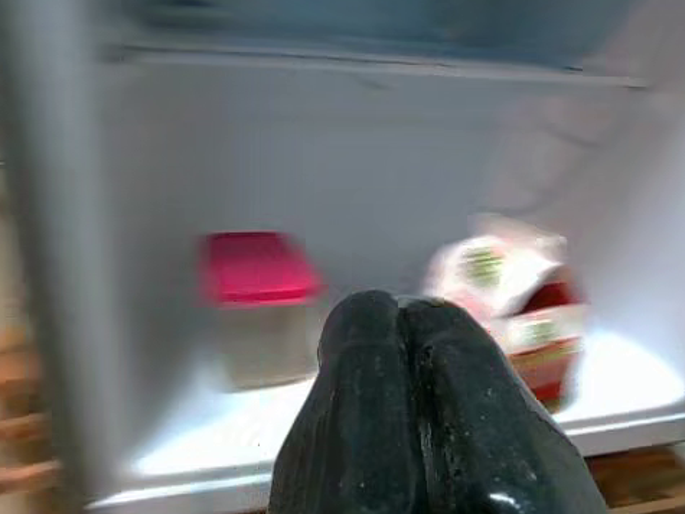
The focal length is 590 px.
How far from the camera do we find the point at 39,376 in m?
0.245

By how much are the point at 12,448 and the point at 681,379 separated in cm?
41.9

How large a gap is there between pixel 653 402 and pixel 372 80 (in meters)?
0.288

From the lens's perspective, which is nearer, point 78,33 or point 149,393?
point 78,33

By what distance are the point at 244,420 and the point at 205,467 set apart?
0.126ft

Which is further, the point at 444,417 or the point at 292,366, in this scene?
the point at 292,366

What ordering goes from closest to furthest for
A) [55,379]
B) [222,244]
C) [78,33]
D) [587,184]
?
[78,33] → [55,379] → [222,244] → [587,184]

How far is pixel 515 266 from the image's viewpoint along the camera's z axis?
31.9cm

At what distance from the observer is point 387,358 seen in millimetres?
69

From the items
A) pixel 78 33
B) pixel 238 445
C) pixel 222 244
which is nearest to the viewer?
pixel 78 33

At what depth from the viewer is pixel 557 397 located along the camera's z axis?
0.346m

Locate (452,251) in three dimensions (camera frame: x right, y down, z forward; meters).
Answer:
(0.067, -0.003, 0.357)

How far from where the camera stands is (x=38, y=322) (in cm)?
23.5

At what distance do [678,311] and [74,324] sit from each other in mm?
357

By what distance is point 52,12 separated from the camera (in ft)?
0.652

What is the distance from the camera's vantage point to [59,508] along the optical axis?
0.270 metres

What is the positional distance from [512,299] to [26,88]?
0.241 meters

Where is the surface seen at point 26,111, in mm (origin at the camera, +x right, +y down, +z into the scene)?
(-111, -51, 206)

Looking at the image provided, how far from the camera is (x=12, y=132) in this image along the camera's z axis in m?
0.208

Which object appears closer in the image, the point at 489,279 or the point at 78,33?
the point at 78,33

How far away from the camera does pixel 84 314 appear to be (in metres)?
0.240

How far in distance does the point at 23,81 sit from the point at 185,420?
0.187 metres

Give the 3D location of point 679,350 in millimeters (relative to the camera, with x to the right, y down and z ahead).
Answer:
(220, 61, 374)
